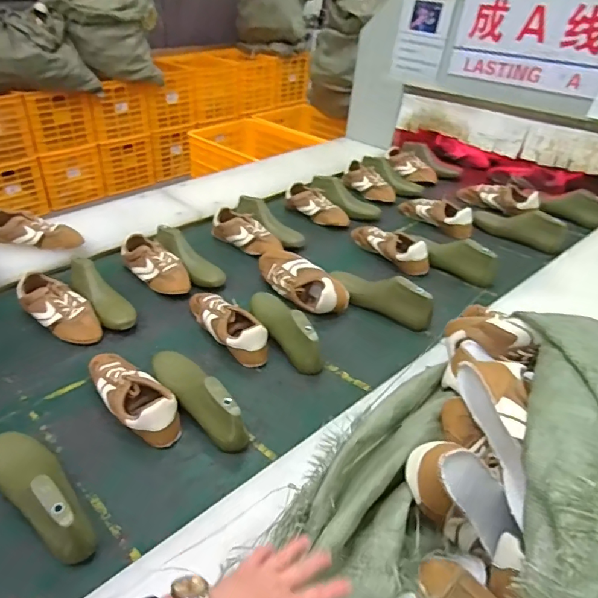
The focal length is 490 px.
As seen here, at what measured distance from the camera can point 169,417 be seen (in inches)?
32.07

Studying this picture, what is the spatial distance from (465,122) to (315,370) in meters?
1.317

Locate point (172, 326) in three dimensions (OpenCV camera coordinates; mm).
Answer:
(-297, 68, 1103)

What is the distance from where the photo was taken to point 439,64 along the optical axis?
1.903 meters

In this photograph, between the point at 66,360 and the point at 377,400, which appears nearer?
the point at 377,400

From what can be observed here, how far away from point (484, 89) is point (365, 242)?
0.778 m

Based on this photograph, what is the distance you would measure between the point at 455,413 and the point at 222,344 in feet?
1.601

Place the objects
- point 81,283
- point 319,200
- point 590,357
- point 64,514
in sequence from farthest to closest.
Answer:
point 319,200
point 81,283
point 590,357
point 64,514

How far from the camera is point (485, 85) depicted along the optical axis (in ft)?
5.951

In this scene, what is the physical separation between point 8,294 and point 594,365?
1172 millimetres

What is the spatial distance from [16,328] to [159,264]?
376 mm

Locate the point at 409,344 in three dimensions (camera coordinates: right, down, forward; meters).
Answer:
(0.240, 0.109, 1.109)

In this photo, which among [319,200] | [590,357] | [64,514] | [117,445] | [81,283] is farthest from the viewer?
[319,200]

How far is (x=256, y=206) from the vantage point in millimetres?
1531

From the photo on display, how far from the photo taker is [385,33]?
6.575ft

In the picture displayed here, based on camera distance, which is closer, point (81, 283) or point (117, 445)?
point (117, 445)

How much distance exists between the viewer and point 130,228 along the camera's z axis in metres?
1.402

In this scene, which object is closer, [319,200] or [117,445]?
[117,445]

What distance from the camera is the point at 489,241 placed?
158.4 cm

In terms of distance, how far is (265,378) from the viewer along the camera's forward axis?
0.992 m

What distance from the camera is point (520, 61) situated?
171.7 centimetres

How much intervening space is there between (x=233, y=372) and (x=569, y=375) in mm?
589

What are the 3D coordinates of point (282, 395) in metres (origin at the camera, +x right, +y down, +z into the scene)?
(-0.036, 0.198, 0.959)
